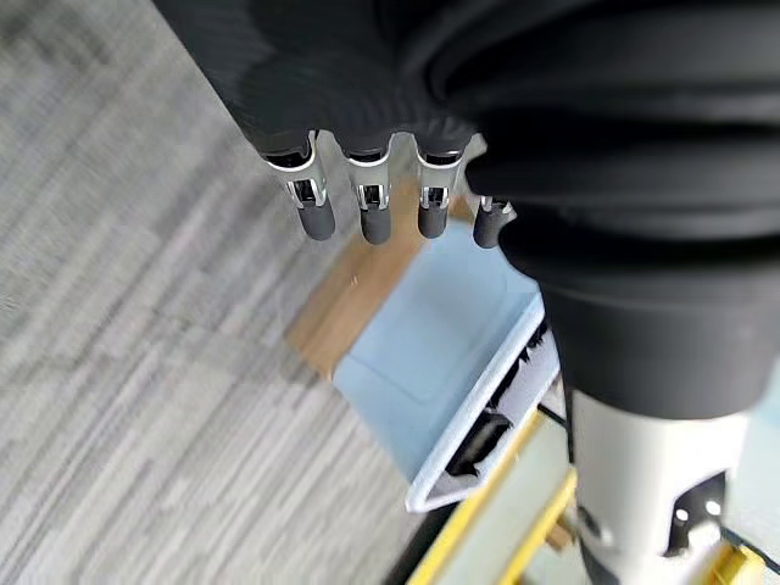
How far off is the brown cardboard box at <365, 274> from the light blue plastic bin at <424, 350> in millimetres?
196 mm
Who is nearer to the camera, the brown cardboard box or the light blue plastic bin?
The light blue plastic bin
